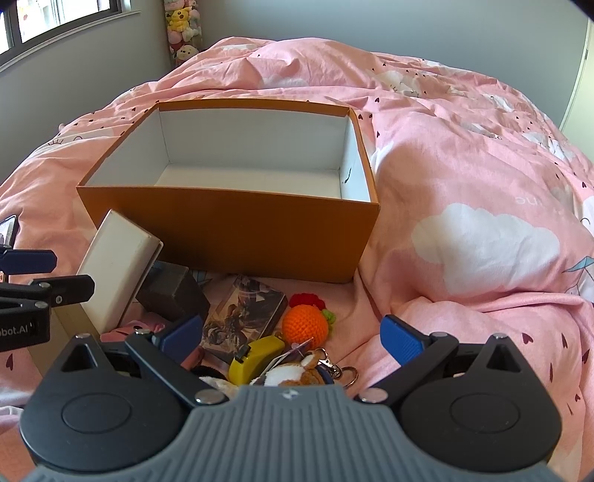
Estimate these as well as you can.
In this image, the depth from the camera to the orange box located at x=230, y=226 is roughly 25.5 cm.
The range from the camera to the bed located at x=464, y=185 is 28.7 cm.
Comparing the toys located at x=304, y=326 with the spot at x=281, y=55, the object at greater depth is the spot at x=281, y=55.
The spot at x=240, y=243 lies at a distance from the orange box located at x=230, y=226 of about 2.3 cm.
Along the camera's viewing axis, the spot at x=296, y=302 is 27.2 cm out.
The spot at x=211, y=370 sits 24.8 cm from the camera.
